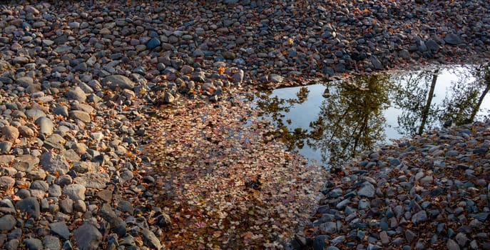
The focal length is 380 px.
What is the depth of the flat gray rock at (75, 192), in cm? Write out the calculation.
Endpoints: (62, 191), (85, 191)
True size ≈ 36.9 cm
Size in pixels = 85 − 62 = 23 px
Distance from the camera = focal length × true size / size in pixels = 380 × 36.9 / 23 = 609.7 cm
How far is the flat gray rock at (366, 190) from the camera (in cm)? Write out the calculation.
Endpoints: (357, 192), (375, 192)
True size ≈ 29.6 cm
Size in pixels = 375 − 357 = 18 px
Distance from the camera = focal length × true size / size in pixels = 380 × 29.6 / 18 = 624.9 cm
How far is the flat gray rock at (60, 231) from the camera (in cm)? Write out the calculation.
Endpoints: (49, 223), (69, 234)
True size ≈ 31.9 cm
Size in pixels = √((69 − 49)² + (234 − 223)²) = 23 px
Distance from the camera = focal length × true size / size in pixels = 380 × 31.9 / 23 = 527.0 cm
